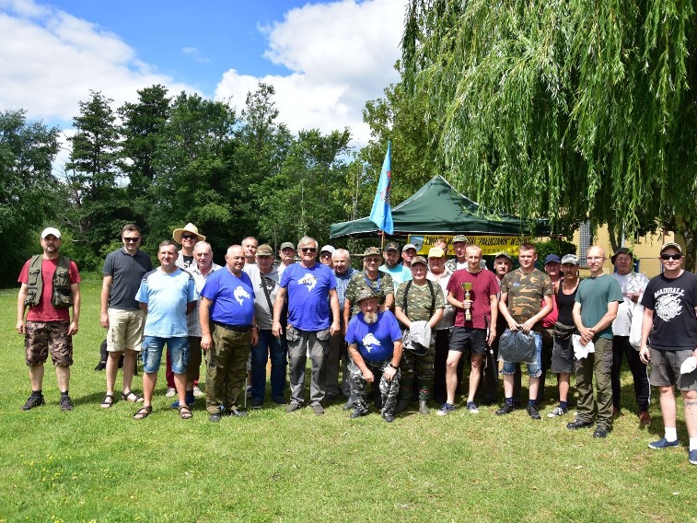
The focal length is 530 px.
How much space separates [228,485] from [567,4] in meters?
5.86

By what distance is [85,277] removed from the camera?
37.4 meters

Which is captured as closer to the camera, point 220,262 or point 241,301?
point 241,301

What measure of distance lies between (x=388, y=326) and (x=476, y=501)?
213 cm

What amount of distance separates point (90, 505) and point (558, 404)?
178 inches

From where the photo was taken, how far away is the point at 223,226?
39220mm

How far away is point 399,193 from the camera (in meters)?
19.9

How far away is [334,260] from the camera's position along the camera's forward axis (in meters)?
6.22

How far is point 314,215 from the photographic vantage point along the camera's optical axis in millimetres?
32035

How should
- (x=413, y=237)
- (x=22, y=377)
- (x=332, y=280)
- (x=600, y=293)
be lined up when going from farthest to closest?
(x=413, y=237) → (x=22, y=377) → (x=332, y=280) → (x=600, y=293)

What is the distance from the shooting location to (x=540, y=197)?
6.36 m

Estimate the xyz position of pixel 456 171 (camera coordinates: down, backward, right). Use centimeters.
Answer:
(-120, -707, 144)

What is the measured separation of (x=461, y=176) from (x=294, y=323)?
300 centimetres

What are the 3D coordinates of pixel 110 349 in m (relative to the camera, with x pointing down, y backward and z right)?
(0.90, -5.54, -2.43)

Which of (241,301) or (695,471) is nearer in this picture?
(695,471)

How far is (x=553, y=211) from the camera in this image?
6.58 metres

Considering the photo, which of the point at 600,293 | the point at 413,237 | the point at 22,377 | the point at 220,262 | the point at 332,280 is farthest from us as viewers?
the point at 220,262

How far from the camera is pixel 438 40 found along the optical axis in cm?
873

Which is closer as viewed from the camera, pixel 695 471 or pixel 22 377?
pixel 695 471

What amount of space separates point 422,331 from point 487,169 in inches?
97.3

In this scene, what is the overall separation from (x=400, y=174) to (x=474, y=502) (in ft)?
56.1

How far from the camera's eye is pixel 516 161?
6341mm

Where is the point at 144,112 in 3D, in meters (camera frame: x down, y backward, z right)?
(-13.22, -48.14, -18.15)
